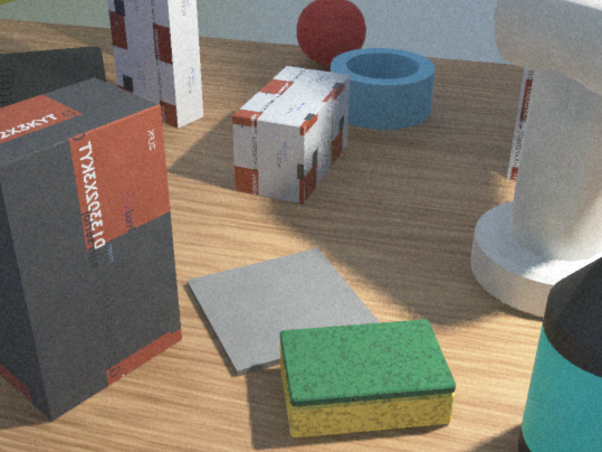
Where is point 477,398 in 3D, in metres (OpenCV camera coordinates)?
(0.106, 0.104, 0.482)

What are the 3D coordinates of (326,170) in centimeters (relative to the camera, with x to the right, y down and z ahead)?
(2.3, -5.0, 72.2)

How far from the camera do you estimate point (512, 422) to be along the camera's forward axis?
0.466m

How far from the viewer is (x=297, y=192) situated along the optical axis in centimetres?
67.1

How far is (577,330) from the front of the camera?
374 millimetres

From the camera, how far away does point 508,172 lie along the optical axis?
0.711 m

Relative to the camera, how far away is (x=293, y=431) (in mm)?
450

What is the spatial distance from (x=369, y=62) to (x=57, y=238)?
520 mm

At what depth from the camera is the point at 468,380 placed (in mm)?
495

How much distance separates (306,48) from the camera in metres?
0.930

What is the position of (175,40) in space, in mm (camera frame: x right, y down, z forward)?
(-120, -178, 758)

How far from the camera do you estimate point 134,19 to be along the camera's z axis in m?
0.774

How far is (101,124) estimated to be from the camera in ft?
1.356
